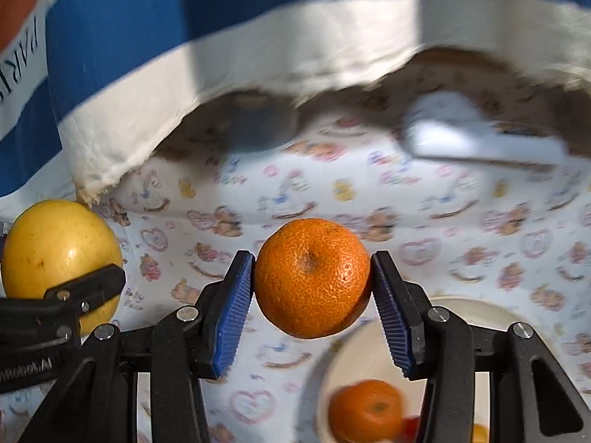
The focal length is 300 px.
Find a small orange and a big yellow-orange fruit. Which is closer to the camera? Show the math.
Small orange: pixel (367, 410), depth ≈ 13.4 cm
Big yellow-orange fruit: pixel (311, 269), depth ≈ 10.2 cm
Depths: 10.2 < 13.4
Answer: big yellow-orange fruit
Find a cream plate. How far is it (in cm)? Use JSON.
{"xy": [361, 358], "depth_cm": 19.5}
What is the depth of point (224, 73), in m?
0.175
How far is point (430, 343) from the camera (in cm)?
6.8
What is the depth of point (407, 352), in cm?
6.7
